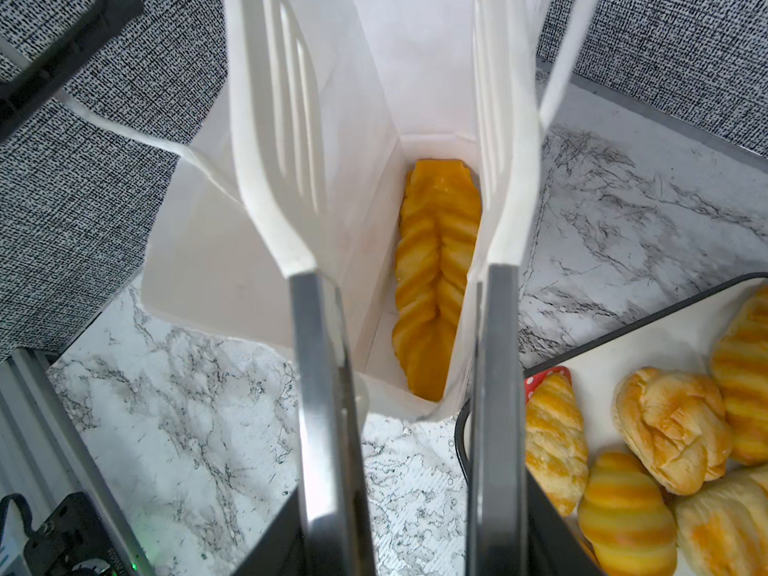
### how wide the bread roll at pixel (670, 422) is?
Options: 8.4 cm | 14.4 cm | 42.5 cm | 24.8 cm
8.4 cm

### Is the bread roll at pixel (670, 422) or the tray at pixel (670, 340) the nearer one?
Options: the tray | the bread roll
the bread roll

